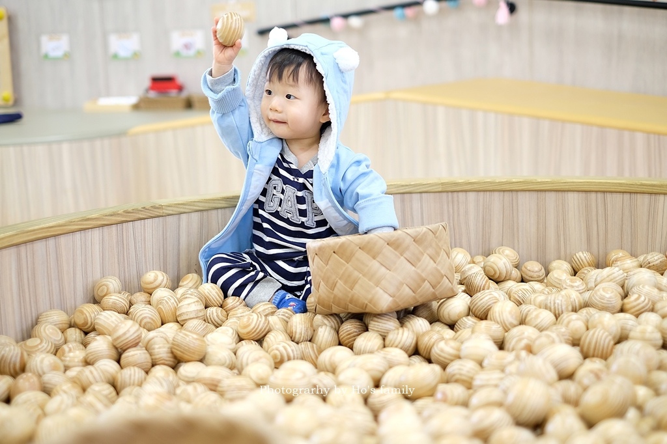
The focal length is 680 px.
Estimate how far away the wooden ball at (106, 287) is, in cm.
119.6
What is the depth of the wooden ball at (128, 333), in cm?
102.0
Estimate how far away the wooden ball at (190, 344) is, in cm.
97.8
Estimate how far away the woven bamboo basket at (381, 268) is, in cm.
106.4
